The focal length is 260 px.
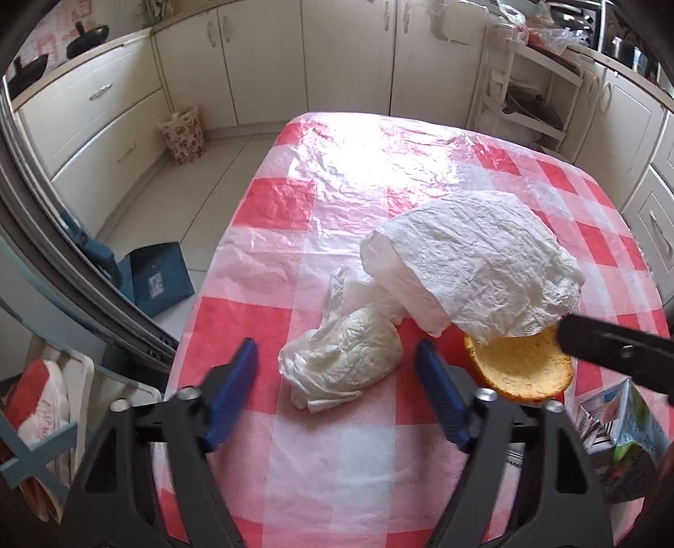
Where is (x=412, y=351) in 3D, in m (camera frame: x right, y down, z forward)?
(0.038, 0.038, 0.122)

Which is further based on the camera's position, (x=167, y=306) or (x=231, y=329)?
(x=167, y=306)

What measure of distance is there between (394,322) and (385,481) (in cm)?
7.8

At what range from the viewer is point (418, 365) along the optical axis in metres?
0.11

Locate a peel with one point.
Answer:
[520, 372]

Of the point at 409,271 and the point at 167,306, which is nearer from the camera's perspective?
the point at 409,271

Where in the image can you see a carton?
[623, 439]

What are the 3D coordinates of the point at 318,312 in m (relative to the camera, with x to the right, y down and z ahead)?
(-0.009, 0.020, 0.134)

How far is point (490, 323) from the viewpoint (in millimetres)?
101

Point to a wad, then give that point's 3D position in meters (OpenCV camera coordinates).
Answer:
(343, 362), at (0.004, 0.038, 0.107)

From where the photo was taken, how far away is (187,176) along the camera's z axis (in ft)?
3.18

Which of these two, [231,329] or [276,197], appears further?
[276,197]

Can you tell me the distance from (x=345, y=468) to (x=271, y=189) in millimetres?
189

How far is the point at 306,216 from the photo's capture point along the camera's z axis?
0.17 m

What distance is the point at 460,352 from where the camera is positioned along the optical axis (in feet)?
0.39

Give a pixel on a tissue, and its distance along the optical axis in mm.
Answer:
(476, 269), 109 mm

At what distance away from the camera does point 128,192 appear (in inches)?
33.12

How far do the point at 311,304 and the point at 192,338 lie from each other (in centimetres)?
6.9

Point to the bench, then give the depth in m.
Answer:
(346,463), 0.091 m

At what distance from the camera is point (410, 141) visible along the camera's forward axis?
0.787 ft

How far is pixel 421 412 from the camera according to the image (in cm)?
10.4

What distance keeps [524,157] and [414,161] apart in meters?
0.18
